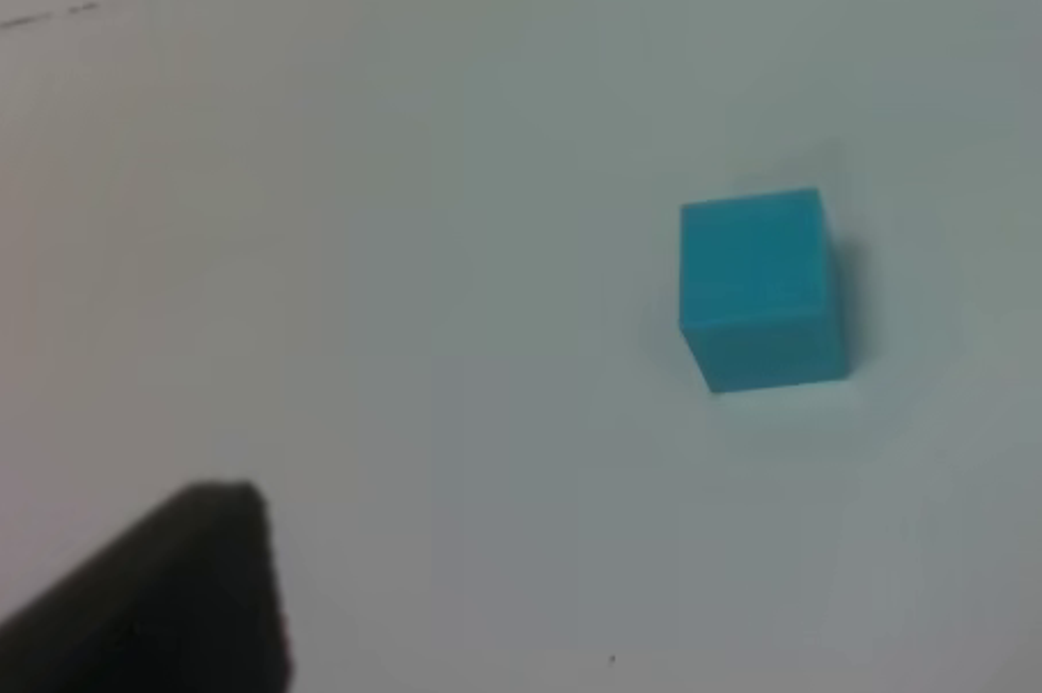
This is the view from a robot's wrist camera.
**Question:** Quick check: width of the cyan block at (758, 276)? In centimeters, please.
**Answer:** 4.2 cm.

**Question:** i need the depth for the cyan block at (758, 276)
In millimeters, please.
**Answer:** 374 mm.

